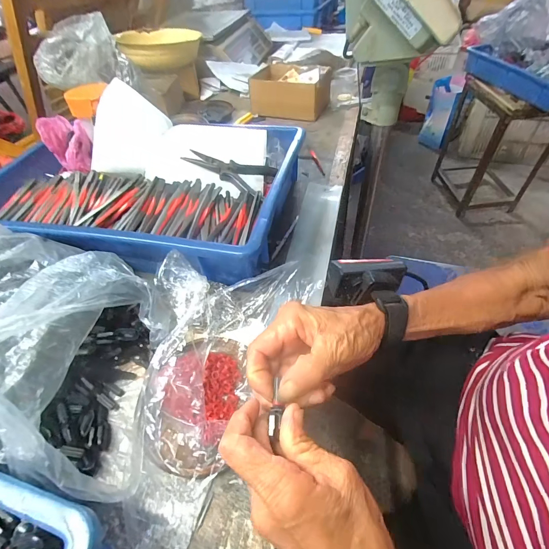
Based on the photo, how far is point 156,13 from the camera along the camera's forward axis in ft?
2.954

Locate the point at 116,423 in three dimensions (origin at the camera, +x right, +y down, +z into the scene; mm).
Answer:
(-141, 133, 280)

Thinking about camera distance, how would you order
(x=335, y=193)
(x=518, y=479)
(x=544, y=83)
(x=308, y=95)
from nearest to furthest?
(x=518, y=479), (x=335, y=193), (x=308, y=95), (x=544, y=83)

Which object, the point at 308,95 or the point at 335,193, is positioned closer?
the point at 335,193

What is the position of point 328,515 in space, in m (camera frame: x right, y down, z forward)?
(0.027, 0.122, 0.159)

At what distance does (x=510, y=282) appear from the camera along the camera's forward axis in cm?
29.4

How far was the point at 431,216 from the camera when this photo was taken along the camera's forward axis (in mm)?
1385

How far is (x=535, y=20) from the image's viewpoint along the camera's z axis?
3.593 feet

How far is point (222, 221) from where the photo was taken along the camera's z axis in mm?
366

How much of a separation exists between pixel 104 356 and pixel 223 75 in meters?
0.719

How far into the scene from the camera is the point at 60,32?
1.924 feet

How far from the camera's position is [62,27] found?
58.8 cm

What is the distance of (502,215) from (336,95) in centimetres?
104.5

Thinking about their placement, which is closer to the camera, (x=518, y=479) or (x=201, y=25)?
(x=518, y=479)

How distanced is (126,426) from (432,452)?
0.331 m

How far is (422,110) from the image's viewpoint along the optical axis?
1.912 m

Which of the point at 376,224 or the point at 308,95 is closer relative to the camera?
the point at 308,95

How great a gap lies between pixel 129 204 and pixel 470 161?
167.5 centimetres

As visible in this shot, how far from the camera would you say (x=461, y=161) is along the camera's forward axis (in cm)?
152.7

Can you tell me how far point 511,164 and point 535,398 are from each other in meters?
1.746

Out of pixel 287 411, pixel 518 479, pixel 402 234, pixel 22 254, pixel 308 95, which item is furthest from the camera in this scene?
pixel 402 234

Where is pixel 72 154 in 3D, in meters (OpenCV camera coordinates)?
(-0.308, -0.183, 0.478)

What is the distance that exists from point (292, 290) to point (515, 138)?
1715 millimetres
